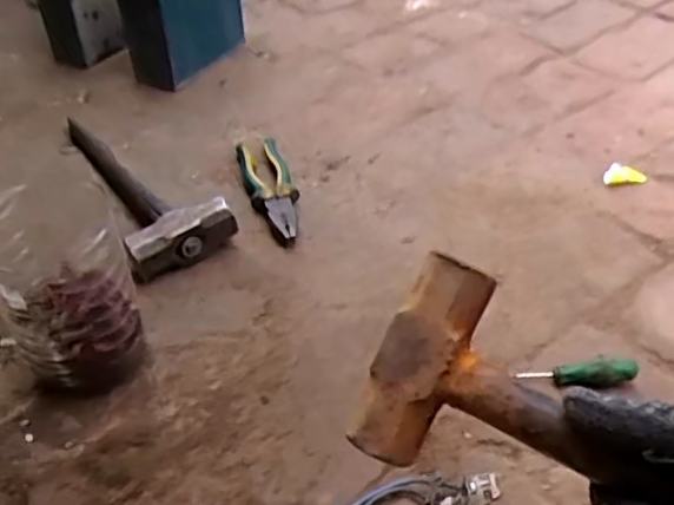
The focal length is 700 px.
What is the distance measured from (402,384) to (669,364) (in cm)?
39.6

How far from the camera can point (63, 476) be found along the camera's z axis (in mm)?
536

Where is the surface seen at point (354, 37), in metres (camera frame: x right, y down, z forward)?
(0.028, -0.350, 1.141)

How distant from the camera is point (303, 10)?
1223mm

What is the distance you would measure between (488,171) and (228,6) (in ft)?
1.710

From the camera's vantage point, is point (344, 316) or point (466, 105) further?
point (466, 105)

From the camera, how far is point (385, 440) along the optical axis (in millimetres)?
332

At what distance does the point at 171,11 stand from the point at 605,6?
74.1 centimetres

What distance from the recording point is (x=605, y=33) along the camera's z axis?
1.125 meters

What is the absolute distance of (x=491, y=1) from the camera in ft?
4.125

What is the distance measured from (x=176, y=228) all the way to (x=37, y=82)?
0.506 meters

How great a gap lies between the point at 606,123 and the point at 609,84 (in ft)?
0.361

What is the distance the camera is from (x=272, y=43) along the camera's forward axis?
1102mm

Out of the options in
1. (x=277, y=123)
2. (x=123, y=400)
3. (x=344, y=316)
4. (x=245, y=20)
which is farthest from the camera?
(x=245, y=20)

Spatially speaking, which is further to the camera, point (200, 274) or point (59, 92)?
point (59, 92)

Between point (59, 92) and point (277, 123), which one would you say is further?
point (59, 92)

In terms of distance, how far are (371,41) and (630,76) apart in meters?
0.395

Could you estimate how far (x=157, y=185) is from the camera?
797mm

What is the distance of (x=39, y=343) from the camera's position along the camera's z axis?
0.544 m

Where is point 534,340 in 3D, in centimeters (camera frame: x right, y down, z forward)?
(18.0, 8.0, 63.9)

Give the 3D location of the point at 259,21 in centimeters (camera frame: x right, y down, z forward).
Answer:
(-13.1, -39.1, 118.9)

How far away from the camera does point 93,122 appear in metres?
0.947

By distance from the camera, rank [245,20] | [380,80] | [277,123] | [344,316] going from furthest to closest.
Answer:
[245,20] > [380,80] > [277,123] > [344,316]
